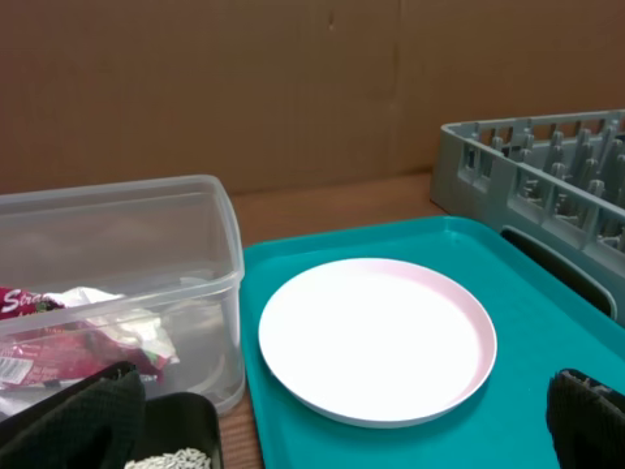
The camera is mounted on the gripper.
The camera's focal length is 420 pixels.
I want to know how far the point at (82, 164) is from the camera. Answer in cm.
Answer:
55.1 cm
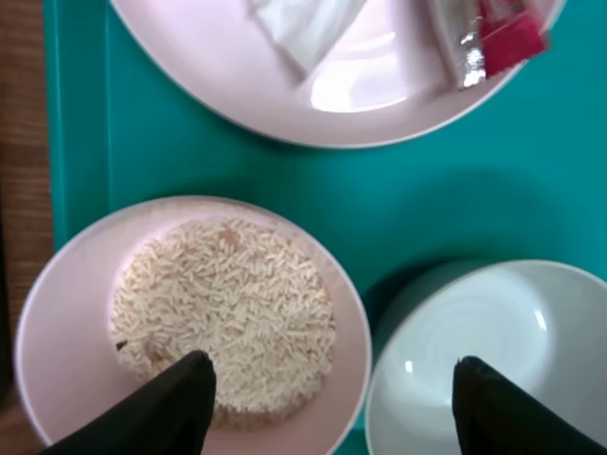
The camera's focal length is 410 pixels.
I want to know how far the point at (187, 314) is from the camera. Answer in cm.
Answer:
18.3 cm
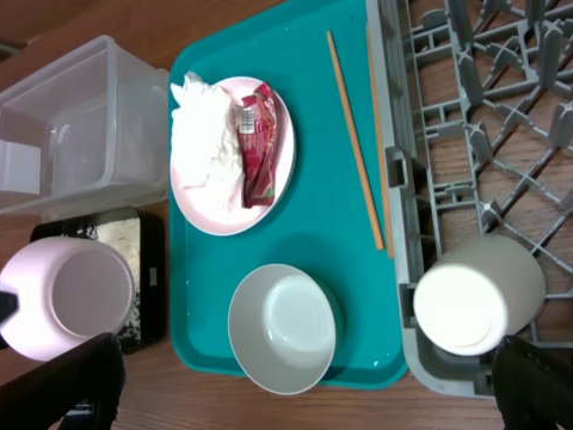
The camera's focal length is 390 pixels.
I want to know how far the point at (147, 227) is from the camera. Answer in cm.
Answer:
51.3 cm
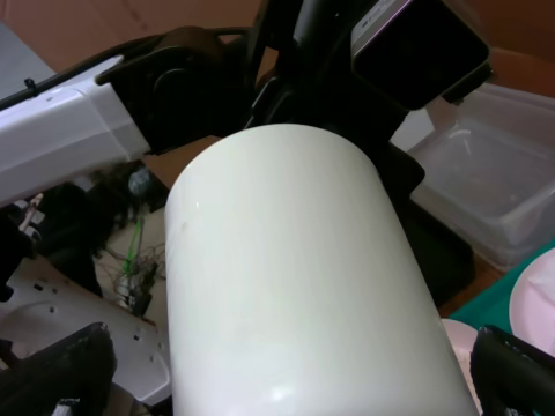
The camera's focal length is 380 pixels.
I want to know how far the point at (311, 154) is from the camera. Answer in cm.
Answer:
9.6 cm
